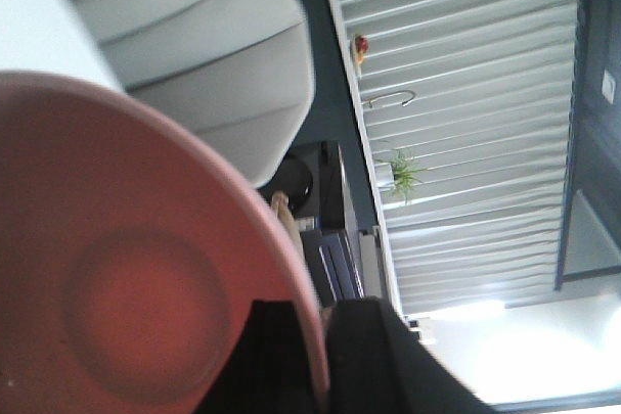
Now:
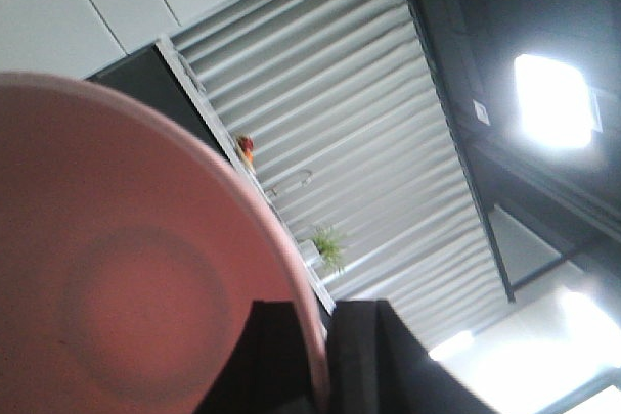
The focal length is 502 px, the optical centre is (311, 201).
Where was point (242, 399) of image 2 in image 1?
on the gripper
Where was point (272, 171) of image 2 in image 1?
[377, 80]
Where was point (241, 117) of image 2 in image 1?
[366, 13]
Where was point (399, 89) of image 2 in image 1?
[538, 35]
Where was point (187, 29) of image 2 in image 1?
out of view
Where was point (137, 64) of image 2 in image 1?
out of view
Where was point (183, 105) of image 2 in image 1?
out of view
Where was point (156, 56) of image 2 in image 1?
out of view
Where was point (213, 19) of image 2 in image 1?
out of view
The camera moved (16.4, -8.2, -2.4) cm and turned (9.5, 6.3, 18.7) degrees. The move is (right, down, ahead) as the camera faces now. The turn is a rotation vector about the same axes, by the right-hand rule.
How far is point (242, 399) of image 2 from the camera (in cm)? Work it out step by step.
Same point in image 1: it moves with the camera, so can't triangulate
Estimated depth ≈ 8.4 cm
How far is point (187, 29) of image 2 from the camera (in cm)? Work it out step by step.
Same point in image 1: out of view, so can't triangulate
Estimated depth ≈ 342.2 cm
